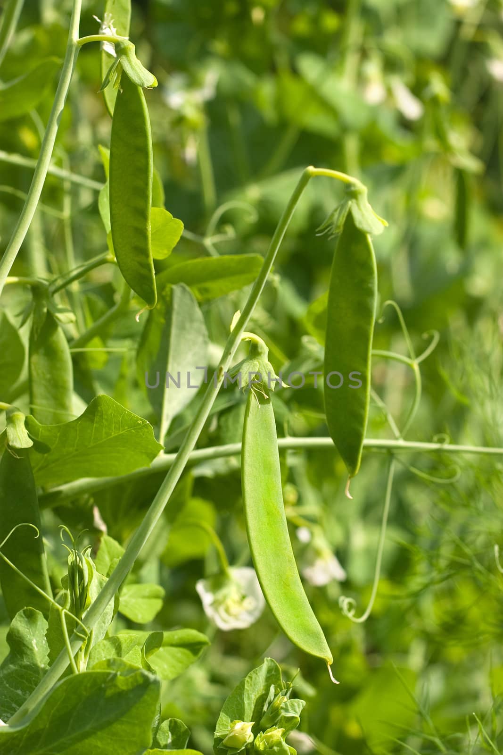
Am I right that the green sepal at <128, 68> is closer to the camera than the broad green leaf at <173, 352>, or not?
Yep

closer to camera: the white pea flower at <231, 598> or the drooping pod at <273, 523>? Tell me briefly.
I'd say the drooping pod.

Give me the depth of the thin stem at <179, 457>. Round it. Tell me briefly.
Looks like 26 centimetres.

